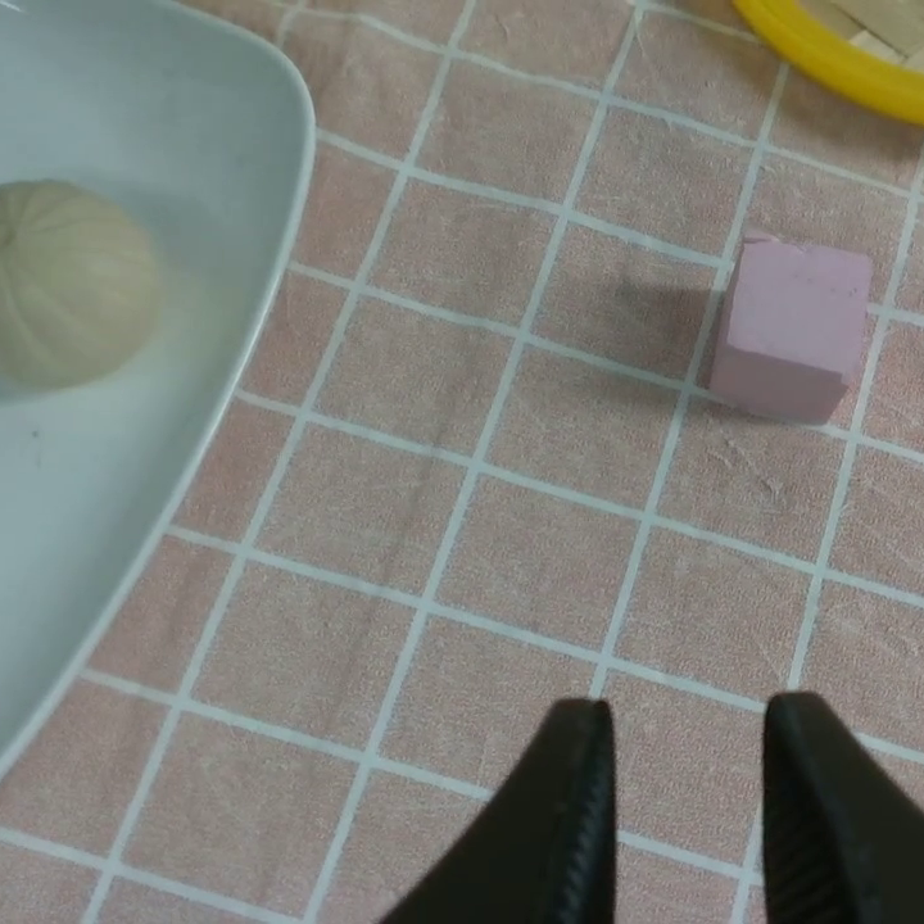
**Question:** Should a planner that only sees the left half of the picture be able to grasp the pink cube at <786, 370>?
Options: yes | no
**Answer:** no

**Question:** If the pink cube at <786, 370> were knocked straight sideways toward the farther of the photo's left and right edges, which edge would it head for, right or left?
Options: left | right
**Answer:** left

